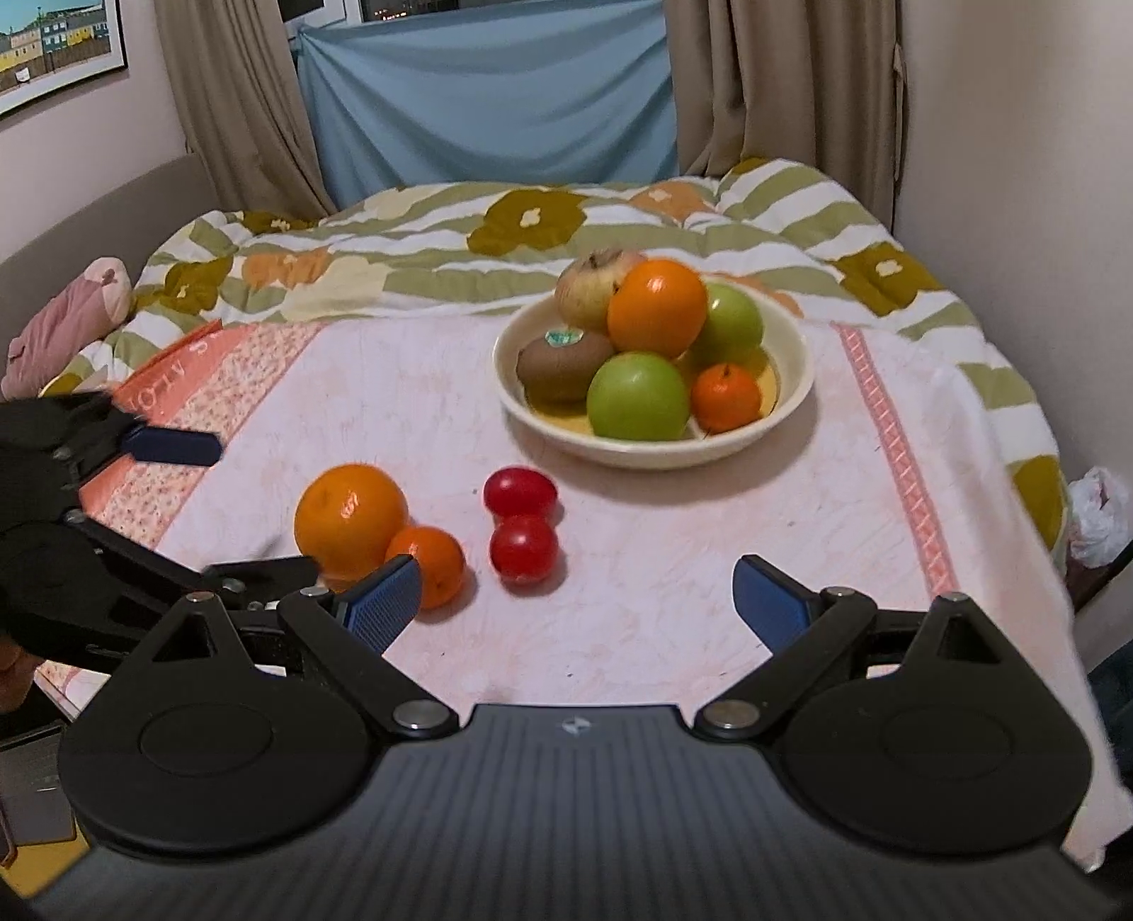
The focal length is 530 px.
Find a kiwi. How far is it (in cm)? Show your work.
Location: (562, 369)
Opposite edges: (565, 329), (565, 402)
Span in the image = 402 − 329 = 73 px
Actual span ≈ 4.3 cm
Distance = focal length × actual span ÷ span in the image = 530 × 4.3 ÷ 73 = 31.2 cm
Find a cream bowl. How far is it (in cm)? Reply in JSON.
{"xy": [755, 432], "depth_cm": 24.3}
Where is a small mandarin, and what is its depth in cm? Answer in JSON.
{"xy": [725, 397], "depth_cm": 27.1}
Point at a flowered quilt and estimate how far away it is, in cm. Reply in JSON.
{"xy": [495, 234], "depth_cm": 99.6}
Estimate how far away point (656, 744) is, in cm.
5.2
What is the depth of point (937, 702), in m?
0.050
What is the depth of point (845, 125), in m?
1.082
